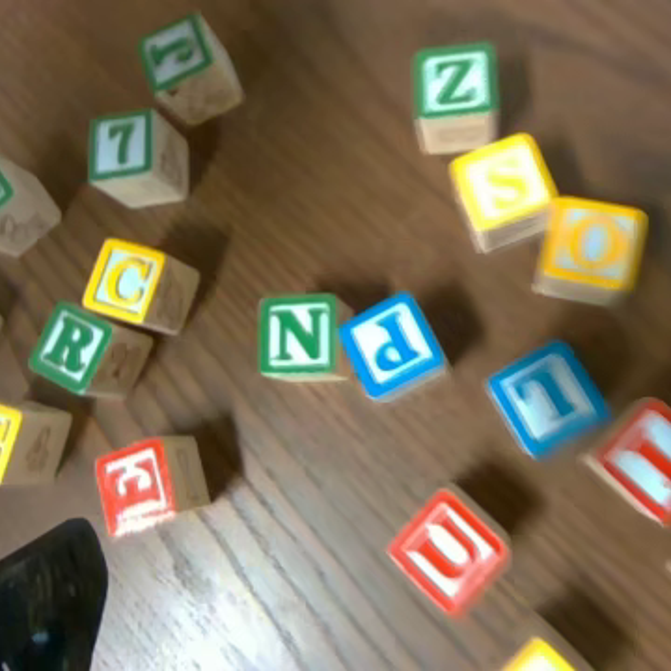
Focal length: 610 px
Quick check: width of the cube near (140, 291)?
A) 1.6 inches
B) 0.7 inches
C) 0.2 inches
D) 0.3 inches

A)

What's the distance to the cube near (140, 291) from the camera position?
A) 2.8 inches
B) 17.4 inches
C) 9.4 inches
D) 5.1 inches

C)

